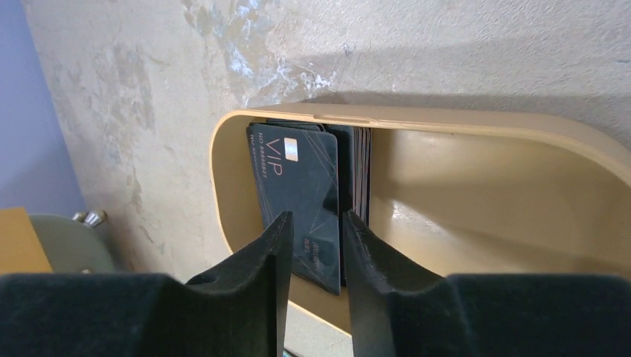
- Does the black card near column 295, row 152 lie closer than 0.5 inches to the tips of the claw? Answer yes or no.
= no
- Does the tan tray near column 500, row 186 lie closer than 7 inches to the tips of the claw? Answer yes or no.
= yes
